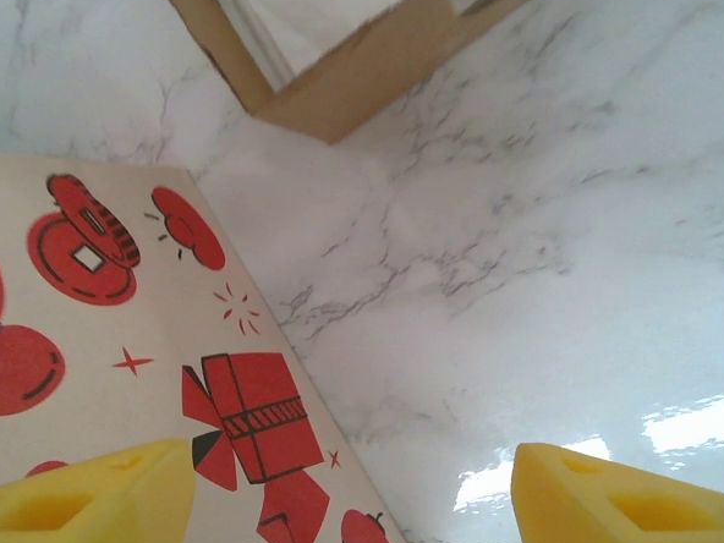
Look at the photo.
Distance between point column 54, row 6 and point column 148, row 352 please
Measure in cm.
Approximately 20.0 cm
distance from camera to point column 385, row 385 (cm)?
Approximately 19.6 cm
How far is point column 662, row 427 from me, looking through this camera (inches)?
Approximately 6.4 in
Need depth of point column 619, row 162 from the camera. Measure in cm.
Approximately 15.8 cm
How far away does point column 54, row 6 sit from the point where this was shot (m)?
Approximately 0.234 m
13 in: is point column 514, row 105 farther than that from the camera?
No
